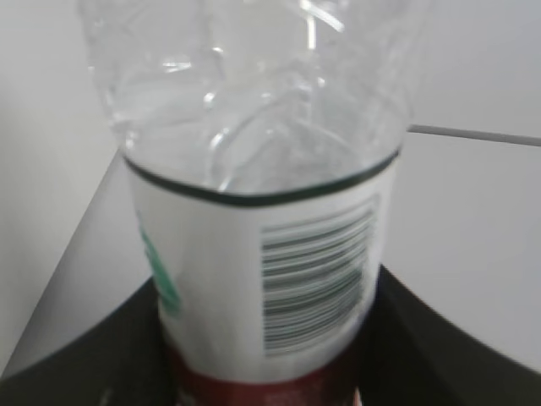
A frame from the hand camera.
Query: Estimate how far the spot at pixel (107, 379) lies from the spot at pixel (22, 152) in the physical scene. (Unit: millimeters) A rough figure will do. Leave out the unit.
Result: 277
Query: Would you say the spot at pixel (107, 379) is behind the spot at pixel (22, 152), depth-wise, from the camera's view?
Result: no
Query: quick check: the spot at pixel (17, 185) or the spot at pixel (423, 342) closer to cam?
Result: spot at pixel (423, 342)
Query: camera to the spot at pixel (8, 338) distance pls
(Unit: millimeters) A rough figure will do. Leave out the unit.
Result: 296
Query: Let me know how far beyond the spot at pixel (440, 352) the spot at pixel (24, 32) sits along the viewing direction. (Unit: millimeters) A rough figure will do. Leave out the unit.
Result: 215
